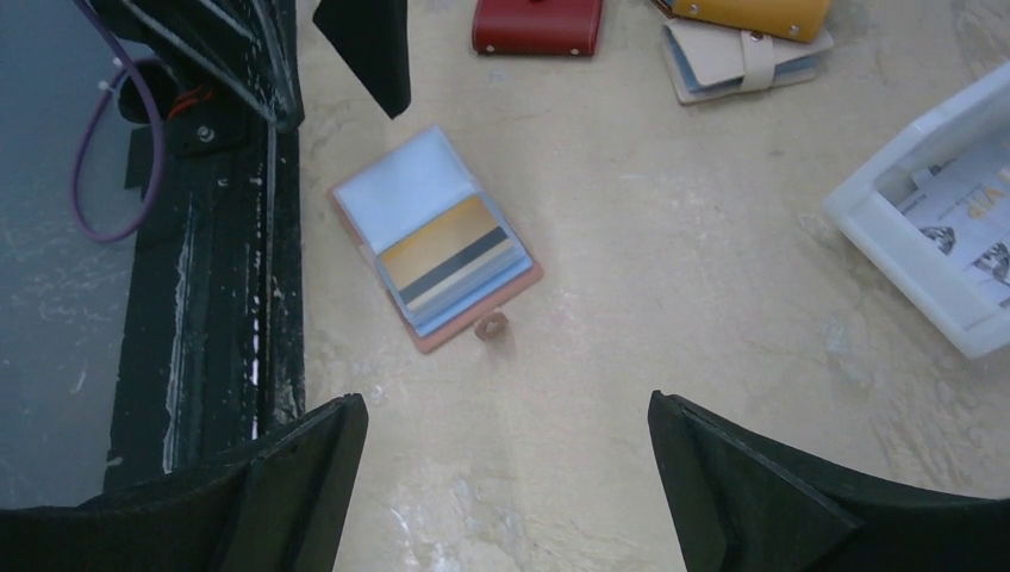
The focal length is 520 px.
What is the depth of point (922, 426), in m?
0.300
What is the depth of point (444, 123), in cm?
43.2
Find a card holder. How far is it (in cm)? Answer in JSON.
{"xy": [724, 60], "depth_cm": 38.2}
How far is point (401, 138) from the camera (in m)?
0.433
